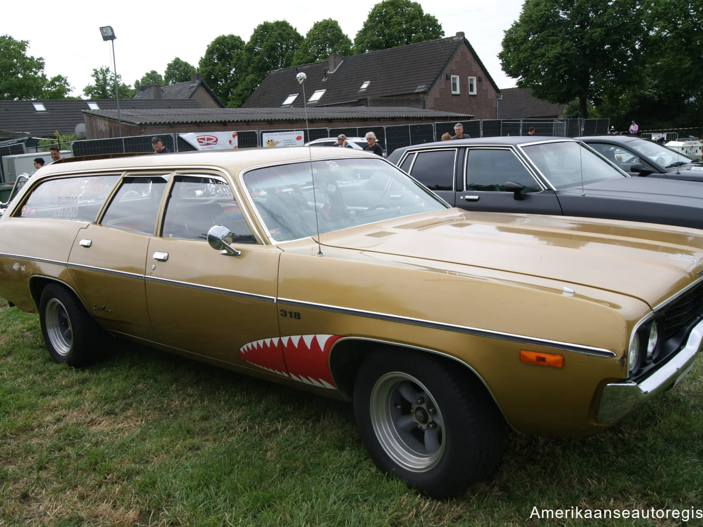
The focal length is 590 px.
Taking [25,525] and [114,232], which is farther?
[114,232]

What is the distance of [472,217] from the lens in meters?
3.87

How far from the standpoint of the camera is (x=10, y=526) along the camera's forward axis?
2630 mm

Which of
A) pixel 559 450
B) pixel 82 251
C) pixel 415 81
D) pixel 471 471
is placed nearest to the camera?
pixel 471 471

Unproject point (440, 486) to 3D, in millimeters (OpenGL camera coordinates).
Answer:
(380, -955, -2509)

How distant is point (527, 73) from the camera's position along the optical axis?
39848mm

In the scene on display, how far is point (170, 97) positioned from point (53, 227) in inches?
2219

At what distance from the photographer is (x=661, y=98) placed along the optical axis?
40639 millimetres

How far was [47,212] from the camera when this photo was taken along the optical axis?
4584 mm

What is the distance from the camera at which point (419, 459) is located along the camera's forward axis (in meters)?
2.65

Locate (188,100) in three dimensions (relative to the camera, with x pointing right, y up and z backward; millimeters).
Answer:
(-11862, 11883, -42809)

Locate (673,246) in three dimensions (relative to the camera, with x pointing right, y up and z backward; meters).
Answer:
(1.60, 0.08, -2.91)

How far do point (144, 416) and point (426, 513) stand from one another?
1.96 metres

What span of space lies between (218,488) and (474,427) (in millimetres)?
1279

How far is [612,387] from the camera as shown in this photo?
2.05 meters

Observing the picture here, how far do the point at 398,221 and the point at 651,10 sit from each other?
134ft

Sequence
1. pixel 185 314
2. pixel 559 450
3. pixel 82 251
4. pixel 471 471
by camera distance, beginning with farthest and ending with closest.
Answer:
pixel 82 251
pixel 185 314
pixel 559 450
pixel 471 471

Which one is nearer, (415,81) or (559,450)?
(559,450)

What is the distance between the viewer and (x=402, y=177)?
4.13 meters

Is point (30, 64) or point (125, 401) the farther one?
point (30, 64)

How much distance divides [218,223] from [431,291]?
1494mm

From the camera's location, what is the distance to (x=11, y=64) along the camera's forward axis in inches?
2142

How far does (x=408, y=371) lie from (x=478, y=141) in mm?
4352
